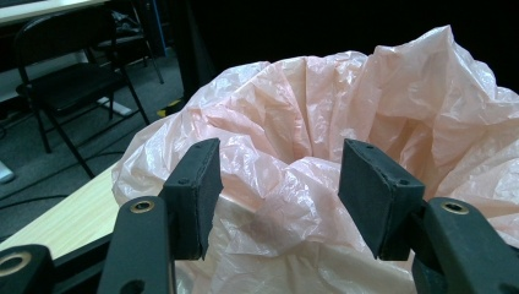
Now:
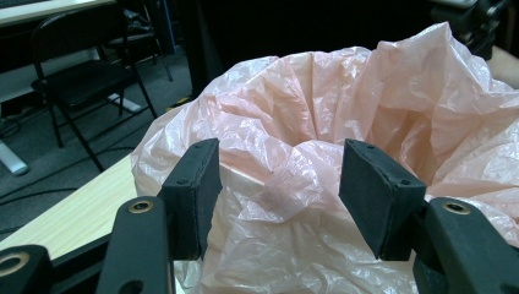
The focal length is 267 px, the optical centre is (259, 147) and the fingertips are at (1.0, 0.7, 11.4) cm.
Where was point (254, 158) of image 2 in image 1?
[243, 183]
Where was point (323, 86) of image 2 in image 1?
[317, 92]
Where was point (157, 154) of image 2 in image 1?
[137, 174]
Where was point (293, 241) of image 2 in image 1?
[288, 277]
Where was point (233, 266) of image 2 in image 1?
out of view
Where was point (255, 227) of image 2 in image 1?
[245, 261]
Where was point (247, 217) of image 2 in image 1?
[236, 250]
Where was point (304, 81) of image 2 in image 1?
[297, 87]
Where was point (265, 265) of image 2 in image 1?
out of view
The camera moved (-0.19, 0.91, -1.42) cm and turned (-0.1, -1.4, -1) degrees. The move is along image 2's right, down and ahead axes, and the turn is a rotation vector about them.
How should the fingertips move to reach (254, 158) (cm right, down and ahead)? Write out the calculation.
Match in image 1: (243, 183)
Lens distortion: small
Without the rotation = (243, 183) rotated by (0.1, 1.4, 1) degrees = (249, 182)
Shift in y = 182 - 158 = 24 px
Pixels from centre = 182 - 147 = 35 px
Depth = (focal length × move down - pixels from centre × move ahead) / shift = (267 × 0.91 - 35 × (-1.42)) / 24 = (242.97 - (-49.7)) / 24 = 292.67 / 24 = 12.2 cm
Right of the camera = (x - centre x) × depth / focal length = (254 - 259) × 12.2 / 267 = -0.2 cm
Down from the camera = (y - centre y) × depth / focal length = (158 - 147) × 12.2 / 267 = 0.5 cm
From the fingertips = (right, down, depth) - fingertips = (-0.2, 0.5, 12.2) - (1.0, 0.7, 11.4) = (-1.2, -0.2, 0.8) cm
Between the fingers? maybe
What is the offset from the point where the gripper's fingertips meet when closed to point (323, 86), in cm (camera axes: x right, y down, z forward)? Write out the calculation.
Match in image 1: (317, 92)
Lens distortion: small
Without the rotation = (317, 92) rotated by (0.1, 1.4, 1) degrees = (325, 92)
Shift in y = 92 - 86 = 6 px, too small to triangulate
Depth by eye ≈ 24.3 cm
Right of the camera = (x - centre x) × depth / focal length = (323 - 259) × 24.3 / 267 = 5.8 cm
Down from the camera = (y - centre y) × depth / focal length = (86 - 147) × 24.3 / 267 = -5.6 cm
From the fingertips = (right, down, depth) - fingertips = (5.8, -5.6, 24.3) - (1.0, 0.7, 11.4) = (4.8, -6.3, 12.9) cm
Between the fingers? no
